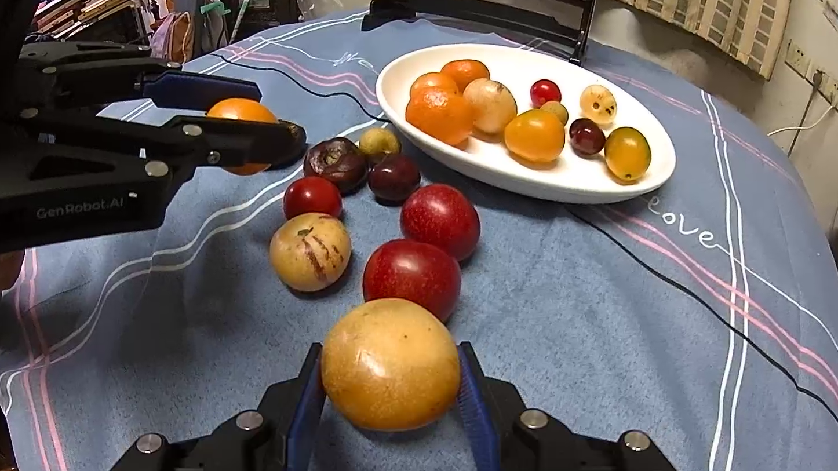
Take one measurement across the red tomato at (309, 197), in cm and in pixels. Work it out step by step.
True size ≈ 3.2 cm
Edges: (283, 198), (340, 196)
Apparent size = √((340 − 283)² + (198 − 196)²) = 57 px
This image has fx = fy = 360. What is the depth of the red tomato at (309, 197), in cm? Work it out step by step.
Distance from the camera = focal length × true size ÷ apparent size = 360 × 3.2 ÷ 57 = 20.2 cm
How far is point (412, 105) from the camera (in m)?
0.22
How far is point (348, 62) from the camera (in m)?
0.36
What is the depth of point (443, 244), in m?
0.16
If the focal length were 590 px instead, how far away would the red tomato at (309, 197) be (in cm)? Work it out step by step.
Distance from the camera = focal length × true size ÷ apparent size = 590 × 3.2 ÷ 57 = 33.1 cm
